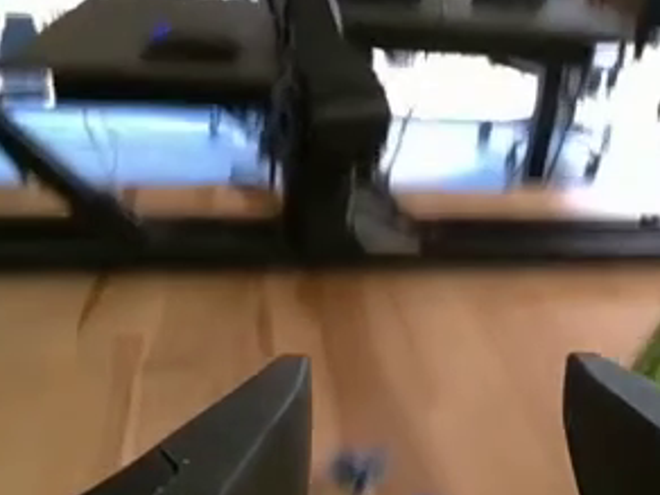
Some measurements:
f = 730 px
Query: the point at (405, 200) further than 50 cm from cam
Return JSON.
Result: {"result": true}
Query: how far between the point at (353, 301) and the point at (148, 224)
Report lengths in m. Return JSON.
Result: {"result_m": 0.180}
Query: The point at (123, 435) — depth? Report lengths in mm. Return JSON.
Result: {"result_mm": 416}
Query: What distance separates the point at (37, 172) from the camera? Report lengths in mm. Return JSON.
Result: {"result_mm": 548}
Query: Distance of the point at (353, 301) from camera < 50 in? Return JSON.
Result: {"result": true}
